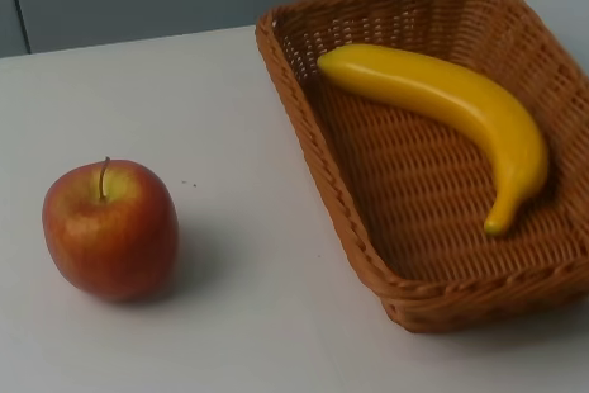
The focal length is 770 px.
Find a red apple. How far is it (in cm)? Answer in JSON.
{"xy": [110, 228], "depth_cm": 41.3}
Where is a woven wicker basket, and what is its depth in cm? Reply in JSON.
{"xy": [426, 301], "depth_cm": 38.0}
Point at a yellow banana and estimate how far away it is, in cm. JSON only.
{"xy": [451, 102], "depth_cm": 51.4}
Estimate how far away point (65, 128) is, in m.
0.565
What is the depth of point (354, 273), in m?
0.475
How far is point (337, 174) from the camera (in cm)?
44.4
